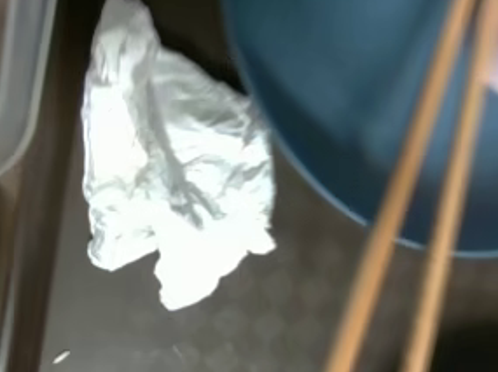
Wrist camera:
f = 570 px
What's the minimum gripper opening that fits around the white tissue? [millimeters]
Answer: 66 mm
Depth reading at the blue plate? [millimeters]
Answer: 226 mm
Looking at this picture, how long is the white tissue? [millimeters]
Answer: 96 mm
